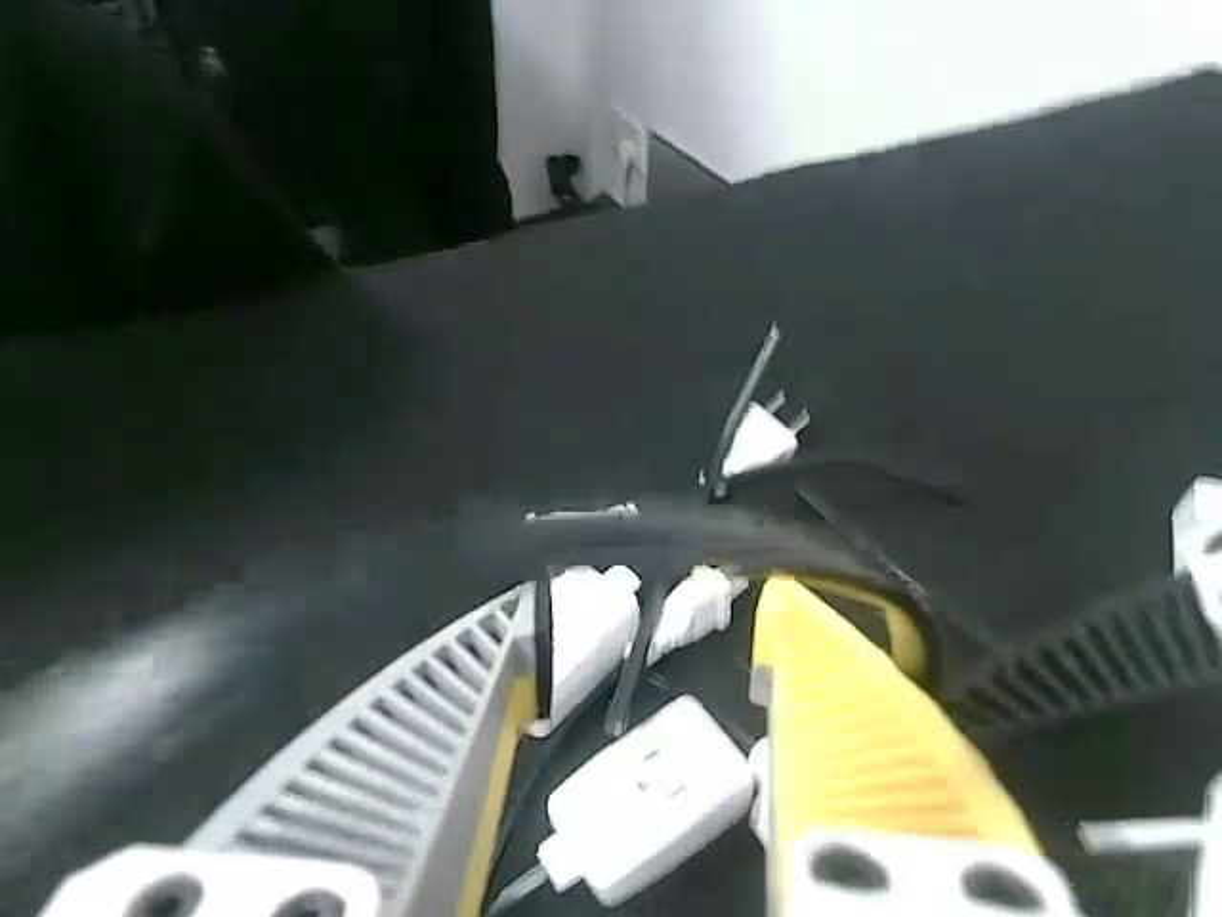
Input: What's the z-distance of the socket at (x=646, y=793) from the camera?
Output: The depth is 8.8 in.
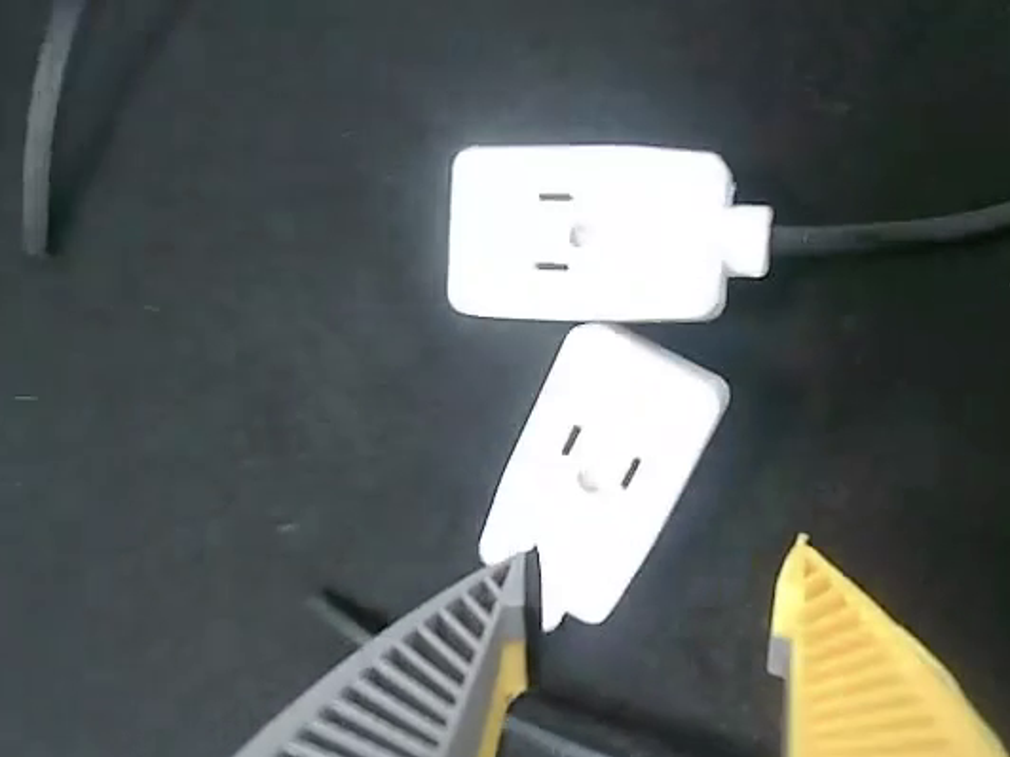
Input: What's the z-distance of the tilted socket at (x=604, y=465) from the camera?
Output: The depth is 6.0 in.
